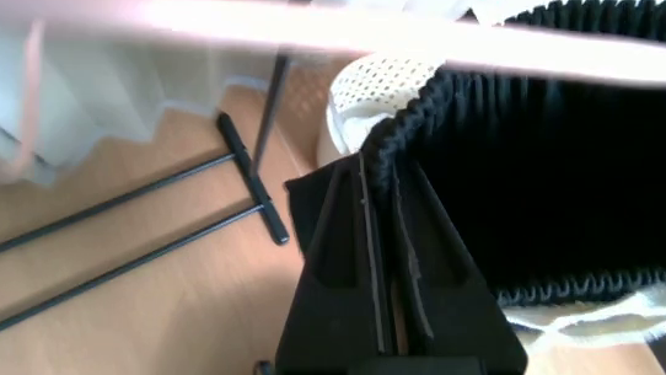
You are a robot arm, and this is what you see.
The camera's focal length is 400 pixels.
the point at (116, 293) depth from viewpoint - 1.029 m
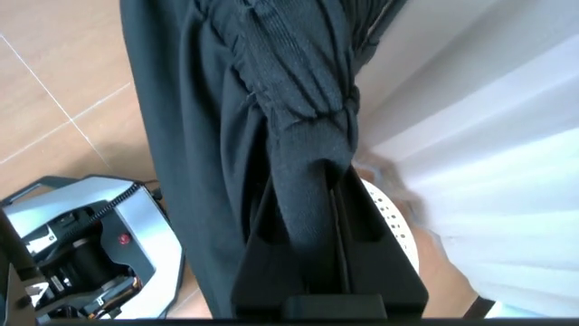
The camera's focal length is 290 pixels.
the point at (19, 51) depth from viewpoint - 1.184 m
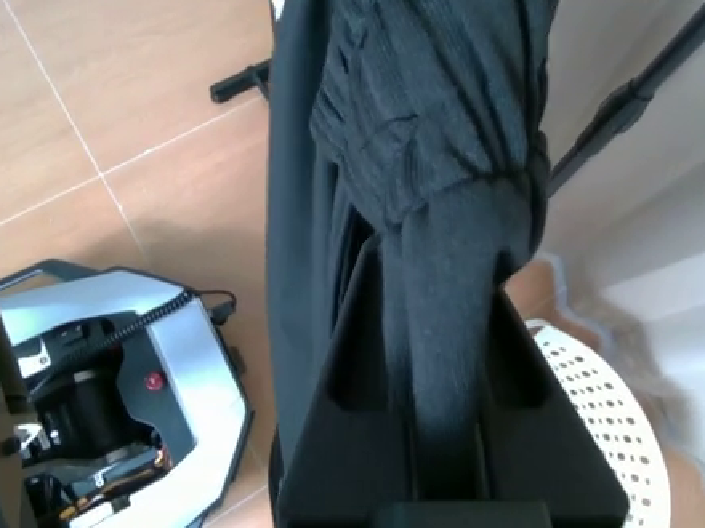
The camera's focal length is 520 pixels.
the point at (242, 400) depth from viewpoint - 0.947 m
